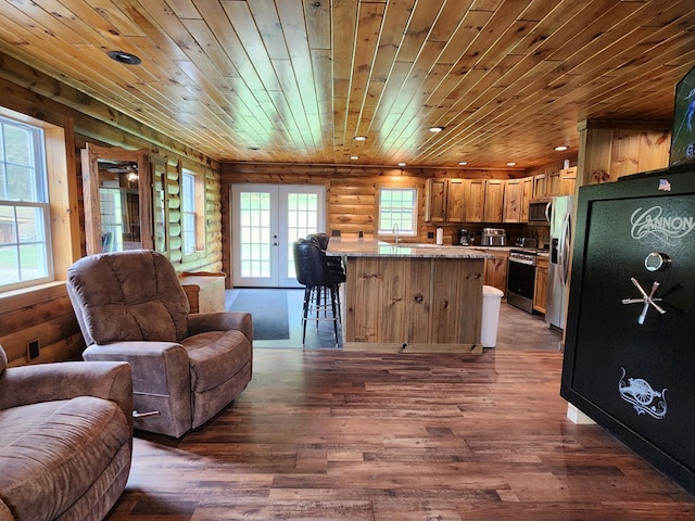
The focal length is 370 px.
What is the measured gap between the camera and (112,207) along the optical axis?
3.35m

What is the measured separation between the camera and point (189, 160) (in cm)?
530

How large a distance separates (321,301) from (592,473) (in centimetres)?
423

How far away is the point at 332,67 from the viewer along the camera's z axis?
239 centimetres

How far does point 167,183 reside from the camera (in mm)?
4242

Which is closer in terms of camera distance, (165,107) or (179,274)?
(165,107)

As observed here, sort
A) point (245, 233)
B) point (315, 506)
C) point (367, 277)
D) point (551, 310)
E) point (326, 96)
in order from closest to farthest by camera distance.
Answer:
point (315, 506) < point (326, 96) < point (367, 277) < point (551, 310) < point (245, 233)

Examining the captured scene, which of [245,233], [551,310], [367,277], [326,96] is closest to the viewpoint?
[326,96]

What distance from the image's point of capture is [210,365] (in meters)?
2.17

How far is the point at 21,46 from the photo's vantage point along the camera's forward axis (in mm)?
2180

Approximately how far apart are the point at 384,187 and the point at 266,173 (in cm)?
218

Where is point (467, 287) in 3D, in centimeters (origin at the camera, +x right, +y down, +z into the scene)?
(116, 26, 355)

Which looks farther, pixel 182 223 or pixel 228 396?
pixel 182 223

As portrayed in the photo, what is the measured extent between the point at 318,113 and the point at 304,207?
3438 millimetres

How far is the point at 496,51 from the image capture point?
84.2 inches

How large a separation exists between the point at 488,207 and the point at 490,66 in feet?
14.8

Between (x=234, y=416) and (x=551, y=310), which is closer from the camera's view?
(x=234, y=416)

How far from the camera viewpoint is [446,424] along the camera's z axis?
90.4 inches

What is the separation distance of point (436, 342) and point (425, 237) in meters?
3.59

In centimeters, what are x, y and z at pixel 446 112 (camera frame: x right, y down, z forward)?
(90, -135, 333)

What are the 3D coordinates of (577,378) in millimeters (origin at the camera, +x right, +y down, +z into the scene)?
(1435, 736, 2285)

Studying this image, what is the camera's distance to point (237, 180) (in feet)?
21.7

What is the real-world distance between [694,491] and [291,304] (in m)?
4.68
